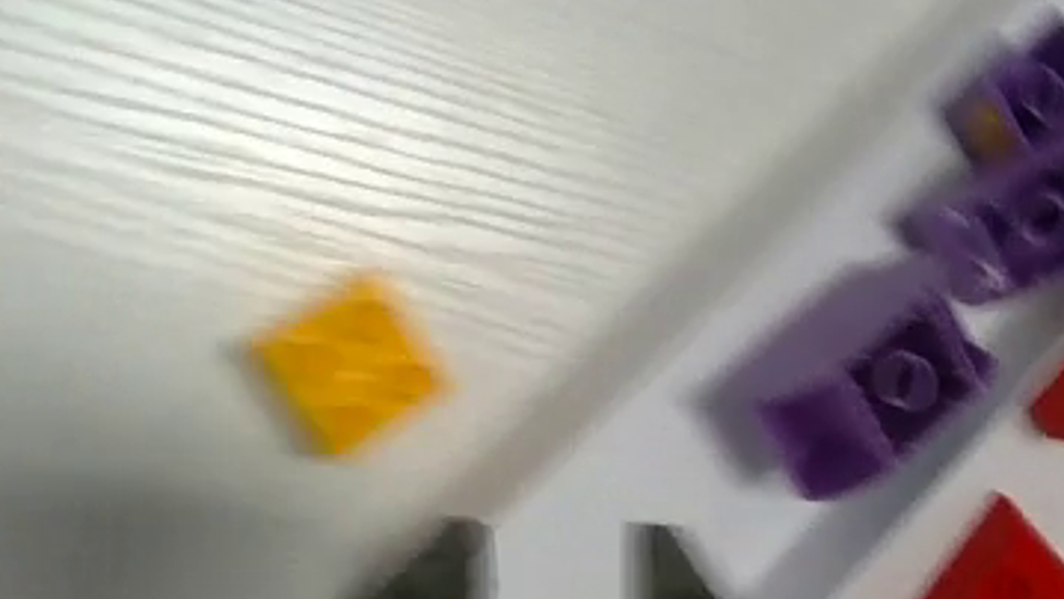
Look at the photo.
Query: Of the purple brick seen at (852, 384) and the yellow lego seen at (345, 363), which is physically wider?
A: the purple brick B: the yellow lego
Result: A
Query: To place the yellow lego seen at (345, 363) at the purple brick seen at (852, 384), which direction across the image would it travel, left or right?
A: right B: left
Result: A
